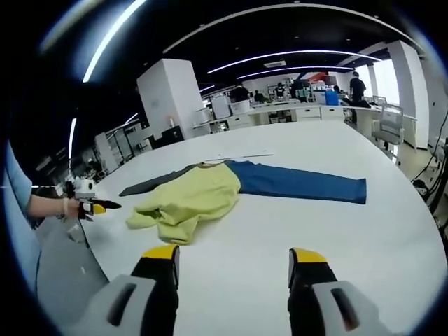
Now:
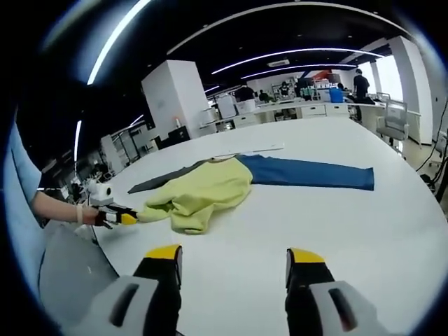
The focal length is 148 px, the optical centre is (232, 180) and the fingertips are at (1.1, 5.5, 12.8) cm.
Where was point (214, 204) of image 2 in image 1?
[199, 215]
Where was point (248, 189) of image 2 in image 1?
[235, 199]
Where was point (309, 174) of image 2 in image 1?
[299, 184]
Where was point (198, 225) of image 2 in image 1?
[183, 235]
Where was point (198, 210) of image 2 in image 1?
[184, 220]
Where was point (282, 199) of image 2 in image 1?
[269, 211]
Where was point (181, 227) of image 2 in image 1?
[167, 236]
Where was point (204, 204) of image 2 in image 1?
[189, 215]
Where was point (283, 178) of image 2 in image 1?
[272, 188]
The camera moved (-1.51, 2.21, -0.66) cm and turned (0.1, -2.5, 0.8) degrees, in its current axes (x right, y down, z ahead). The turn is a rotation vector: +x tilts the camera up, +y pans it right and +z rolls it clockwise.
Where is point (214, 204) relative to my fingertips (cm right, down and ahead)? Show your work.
Same point in image 1: (199, 215)
Lens distortion: too large to triangulate
Depth ≈ 28.2 cm
Right of the camera ≈ -3.4 cm
Down from the camera ≈ 4.8 cm
From the fingertips = (right, down, depth) - fingertips = (-3.4, 4.8, 28.2) - (1.1, 5.5, 12.8) = (-4.5, -0.7, 15.4) cm
Between the fingers? no
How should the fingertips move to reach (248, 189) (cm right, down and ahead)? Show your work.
Same point in image 1: (235, 199)
Lens distortion: small
Without the rotation = (235, 199) rotated by (-0.1, 2.5, -0.8) degrees = (242, 199)
Parallax in y = 199 - 189 = 10 px
Pixels from centre = 199 - 180 = 19 px
Depth = (focal length · move down - pixels from centre · move ahead) / parallax = (148 · 2.21 - 19 · (-0.66)) / 10 = (327.08 - (-12.54)) / 10 = 339.62 / 10 = 34.0 cm
Right of the camera ≈ 3.9 cm
Down from the camera ≈ 2.2 cm
From the fingertips = (right, down, depth) - fingertips = (3.9, 2.2, 34.0) - (1.1, 5.5, 12.8) = (2.8, -3.3, 21.2) cm
Between the fingers? no
